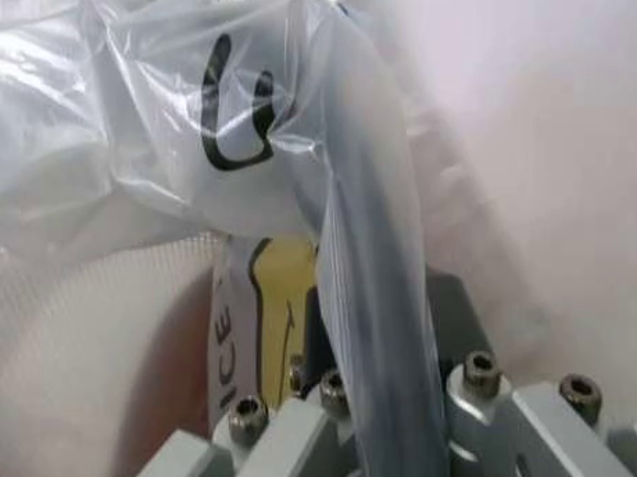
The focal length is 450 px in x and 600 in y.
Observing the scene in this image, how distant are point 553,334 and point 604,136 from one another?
125mm

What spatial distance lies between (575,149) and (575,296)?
89mm

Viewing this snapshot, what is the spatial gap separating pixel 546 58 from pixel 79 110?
29.3cm

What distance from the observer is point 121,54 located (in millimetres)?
126

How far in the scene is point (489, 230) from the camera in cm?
35.6

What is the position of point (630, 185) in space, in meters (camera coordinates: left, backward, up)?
(-0.219, -0.311, 0.028)

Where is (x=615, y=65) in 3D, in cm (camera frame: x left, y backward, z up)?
(-19.6, -29.5, 8.5)

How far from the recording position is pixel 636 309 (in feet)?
1.094

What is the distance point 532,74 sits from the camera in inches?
12.39

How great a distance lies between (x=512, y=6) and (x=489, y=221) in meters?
0.118

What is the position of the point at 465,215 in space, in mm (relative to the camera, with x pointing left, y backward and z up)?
(-117, -357, 13)

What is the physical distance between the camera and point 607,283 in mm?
336

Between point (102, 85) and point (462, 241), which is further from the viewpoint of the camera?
point (462, 241)

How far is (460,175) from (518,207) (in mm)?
48

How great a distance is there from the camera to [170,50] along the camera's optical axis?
12.1cm

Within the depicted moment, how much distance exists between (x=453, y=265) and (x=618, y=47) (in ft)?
0.514

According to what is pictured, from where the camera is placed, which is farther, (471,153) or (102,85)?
(471,153)

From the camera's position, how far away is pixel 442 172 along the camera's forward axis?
0.353 m

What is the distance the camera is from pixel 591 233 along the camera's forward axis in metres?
0.330

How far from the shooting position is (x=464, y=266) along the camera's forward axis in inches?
14.30
